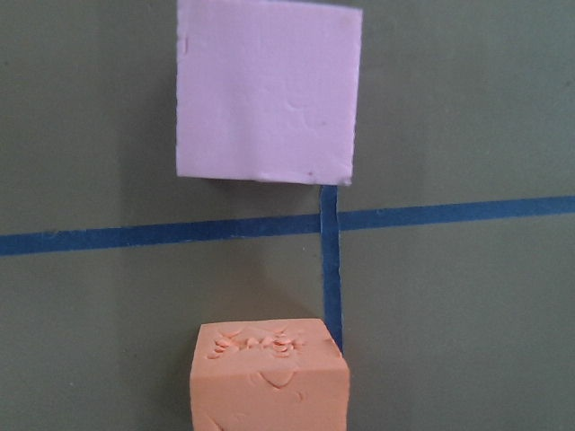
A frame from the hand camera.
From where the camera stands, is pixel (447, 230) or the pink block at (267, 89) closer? The pink block at (267, 89).
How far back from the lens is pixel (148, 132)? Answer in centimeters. 19.7 cm.
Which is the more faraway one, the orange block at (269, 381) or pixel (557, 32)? Pixel (557, 32).
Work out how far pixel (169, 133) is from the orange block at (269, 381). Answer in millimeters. 120 mm.
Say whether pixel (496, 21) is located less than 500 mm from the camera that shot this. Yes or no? Yes.
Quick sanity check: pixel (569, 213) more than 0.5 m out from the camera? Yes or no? No.
